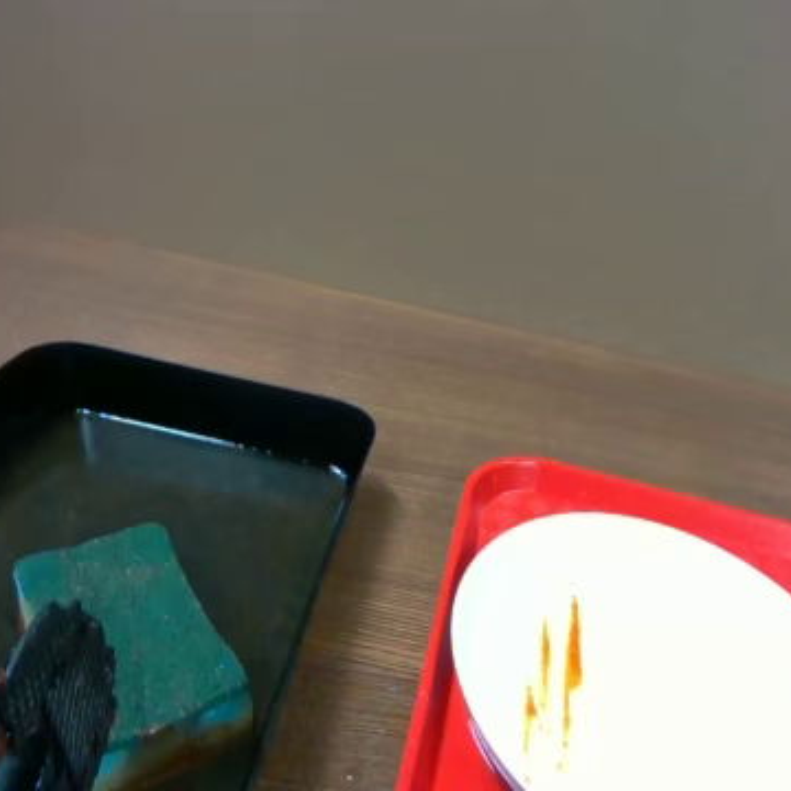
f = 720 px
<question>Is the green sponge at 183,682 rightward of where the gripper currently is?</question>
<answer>no</answer>
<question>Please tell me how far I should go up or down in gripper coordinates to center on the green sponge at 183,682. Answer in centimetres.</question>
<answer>11.4 centimetres down</answer>
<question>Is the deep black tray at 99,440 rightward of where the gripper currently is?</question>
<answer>no</answer>
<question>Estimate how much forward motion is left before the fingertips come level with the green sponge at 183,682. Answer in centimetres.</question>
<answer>9.7 centimetres</answer>
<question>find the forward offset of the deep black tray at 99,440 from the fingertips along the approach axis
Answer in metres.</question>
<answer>0.254 metres</answer>
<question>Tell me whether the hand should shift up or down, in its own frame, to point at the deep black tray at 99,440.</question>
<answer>down</answer>
